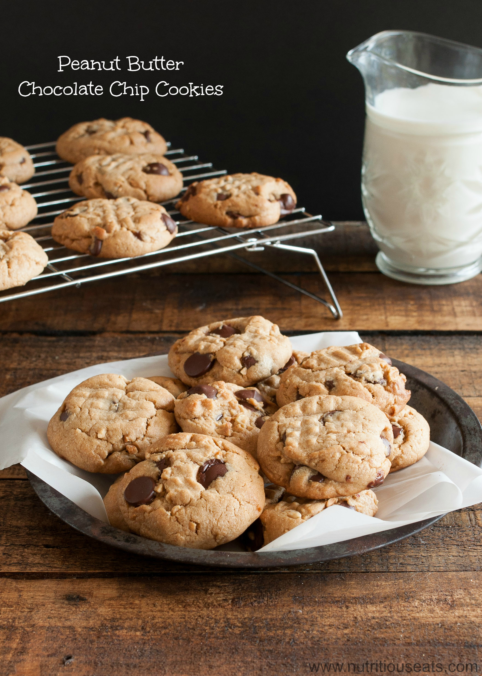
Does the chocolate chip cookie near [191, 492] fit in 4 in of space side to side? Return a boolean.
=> true
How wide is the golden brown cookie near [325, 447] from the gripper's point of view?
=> 2.5 in
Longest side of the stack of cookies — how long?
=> 7.4 in
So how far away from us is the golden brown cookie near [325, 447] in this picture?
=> 18.5 in
